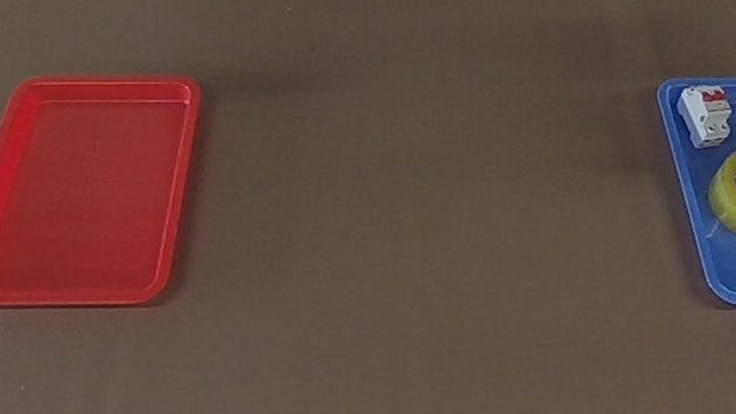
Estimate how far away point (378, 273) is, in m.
0.92
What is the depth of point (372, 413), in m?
0.82
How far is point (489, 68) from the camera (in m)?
1.11
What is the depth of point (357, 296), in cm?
90.2
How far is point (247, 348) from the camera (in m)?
0.86
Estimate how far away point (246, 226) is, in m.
0.95
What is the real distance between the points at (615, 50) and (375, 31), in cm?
37.4
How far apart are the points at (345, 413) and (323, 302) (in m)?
0.13
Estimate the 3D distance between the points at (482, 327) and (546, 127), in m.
0.31
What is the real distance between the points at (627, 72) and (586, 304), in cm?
37.8
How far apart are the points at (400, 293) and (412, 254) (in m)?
0.05
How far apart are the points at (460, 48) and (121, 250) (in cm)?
56.1
